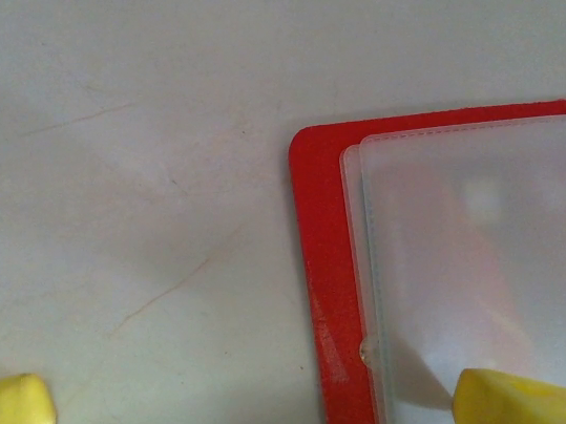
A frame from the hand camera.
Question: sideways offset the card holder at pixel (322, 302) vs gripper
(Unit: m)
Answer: Right 0.018 meters.

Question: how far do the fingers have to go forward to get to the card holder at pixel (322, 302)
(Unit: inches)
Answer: 0.5 inches.

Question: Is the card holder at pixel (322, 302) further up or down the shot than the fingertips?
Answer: Up.

